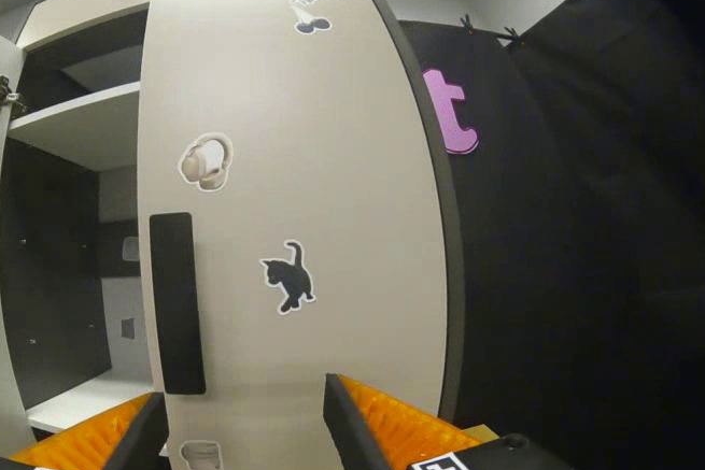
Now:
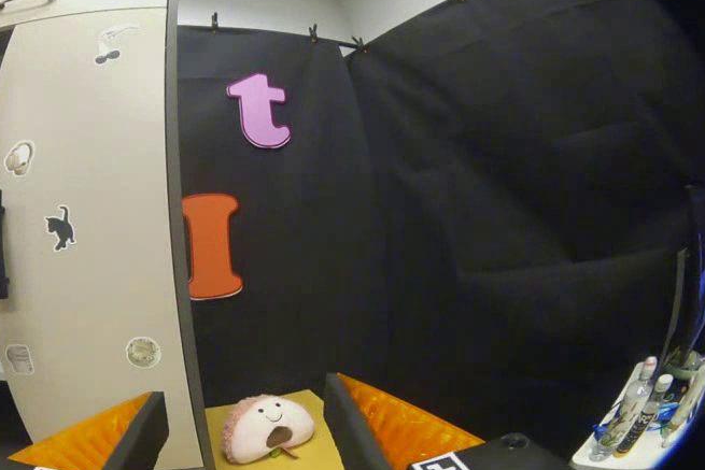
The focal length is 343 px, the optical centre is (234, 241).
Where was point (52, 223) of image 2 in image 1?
[274, 269]
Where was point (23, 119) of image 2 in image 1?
[198, 110]
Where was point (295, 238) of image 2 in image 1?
[494, 260]
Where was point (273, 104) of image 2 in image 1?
[455, 104]
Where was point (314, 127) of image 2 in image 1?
[500, 129]
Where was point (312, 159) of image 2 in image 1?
[502, 166]
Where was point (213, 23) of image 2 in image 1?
hidden
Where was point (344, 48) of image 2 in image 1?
[502, 40]
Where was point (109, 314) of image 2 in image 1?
hidden
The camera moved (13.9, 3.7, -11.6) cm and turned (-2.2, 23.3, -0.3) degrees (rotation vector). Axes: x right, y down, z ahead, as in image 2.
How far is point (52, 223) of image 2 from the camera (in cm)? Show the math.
In image 1: (274, 269)
Lens distortion: too large to triangulate
Estimated depth ≈ 36.6 cm
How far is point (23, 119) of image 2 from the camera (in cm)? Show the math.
In image 1: (198, 110)
Lens distortion: too large to triangulate
Estimated depth ≈ 36.2 cm
